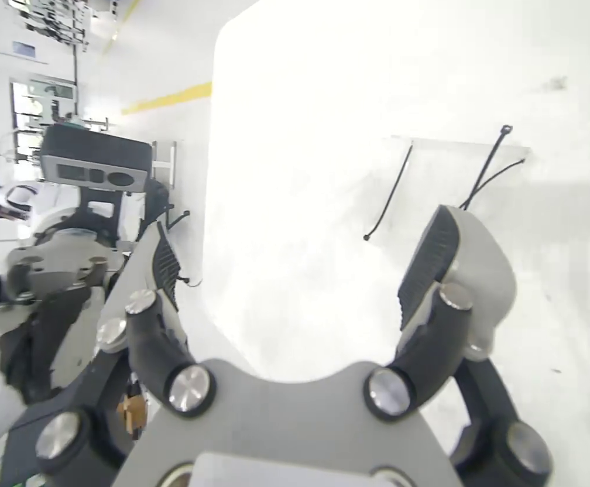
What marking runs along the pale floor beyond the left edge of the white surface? A yellow stripe
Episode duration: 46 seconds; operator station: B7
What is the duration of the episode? 46 seconds
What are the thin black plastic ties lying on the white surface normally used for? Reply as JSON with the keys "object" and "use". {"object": "cable tie", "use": "fastening or bundling things together"}
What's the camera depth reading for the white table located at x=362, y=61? Maybe 248 mm.
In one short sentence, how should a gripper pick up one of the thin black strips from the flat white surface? Pinch it gently across its narrow width, keeping the fingertips close to the surface.
